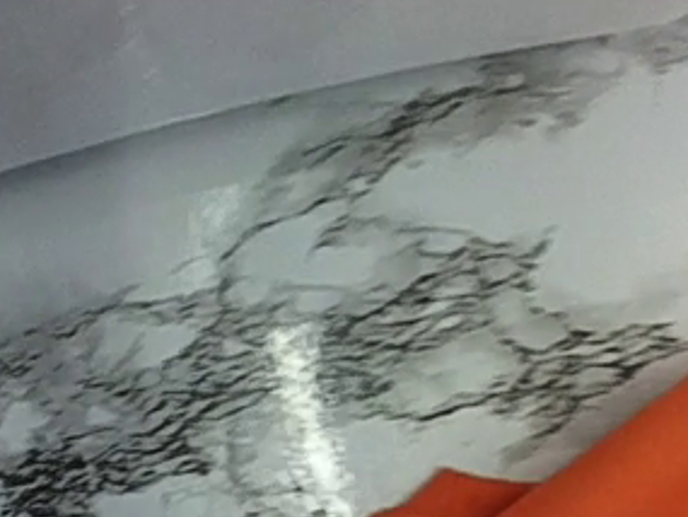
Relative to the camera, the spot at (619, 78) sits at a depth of 0.27 metres.
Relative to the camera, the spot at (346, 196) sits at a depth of 0.24 metres.
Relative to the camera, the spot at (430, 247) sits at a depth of 0.24 metres.
